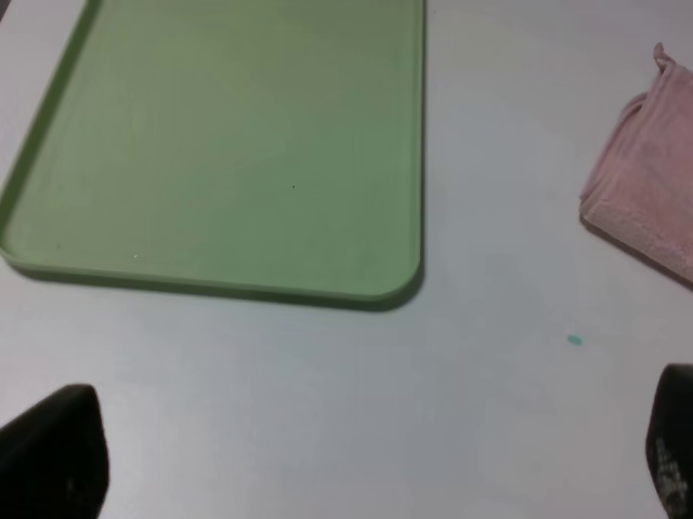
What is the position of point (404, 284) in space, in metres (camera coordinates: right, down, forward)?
(0.035, 0.017, 0.394)

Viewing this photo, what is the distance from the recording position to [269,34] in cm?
51.0

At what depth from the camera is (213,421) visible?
1.140ft

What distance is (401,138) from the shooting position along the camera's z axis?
461 millimetres

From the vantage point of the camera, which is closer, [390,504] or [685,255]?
[390,504]

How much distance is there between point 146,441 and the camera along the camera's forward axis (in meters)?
0.34

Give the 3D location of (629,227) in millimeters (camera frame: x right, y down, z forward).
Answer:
(179, -18, 418)

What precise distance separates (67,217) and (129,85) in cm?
11.7

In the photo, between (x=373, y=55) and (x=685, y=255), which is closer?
(x=685, y=255)

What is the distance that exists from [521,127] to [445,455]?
0.826ft

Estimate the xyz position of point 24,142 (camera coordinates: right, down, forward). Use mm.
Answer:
(-206, -74, 428)

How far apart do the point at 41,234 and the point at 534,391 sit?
0.992 ft

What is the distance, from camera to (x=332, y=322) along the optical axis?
1.259ft

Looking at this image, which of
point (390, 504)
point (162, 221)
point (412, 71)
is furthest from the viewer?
point (412, 71)

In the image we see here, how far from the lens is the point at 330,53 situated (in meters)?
0.50

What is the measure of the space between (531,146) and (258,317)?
23.3 cm

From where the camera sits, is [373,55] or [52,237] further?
[373,55]

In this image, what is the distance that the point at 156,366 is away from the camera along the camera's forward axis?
0.36 meters

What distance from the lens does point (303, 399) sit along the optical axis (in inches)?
14.07

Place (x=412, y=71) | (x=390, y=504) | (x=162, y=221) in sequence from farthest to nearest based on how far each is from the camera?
(x=412, y=71) > (x=162, y=221) > (x=390, y=504)

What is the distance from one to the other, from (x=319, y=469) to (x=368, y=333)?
0.270ft

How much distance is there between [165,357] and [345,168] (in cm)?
17.2

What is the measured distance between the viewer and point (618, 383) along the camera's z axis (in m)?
0.38
